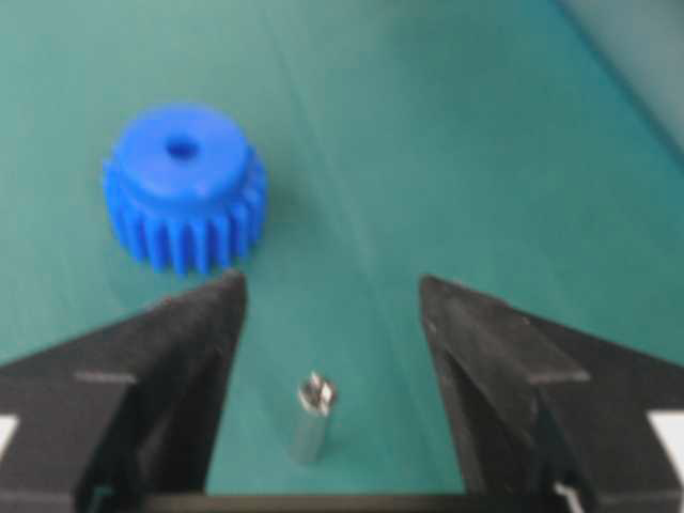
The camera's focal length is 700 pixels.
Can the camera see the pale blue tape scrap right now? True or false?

False

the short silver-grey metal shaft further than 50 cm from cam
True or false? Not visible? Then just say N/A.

False

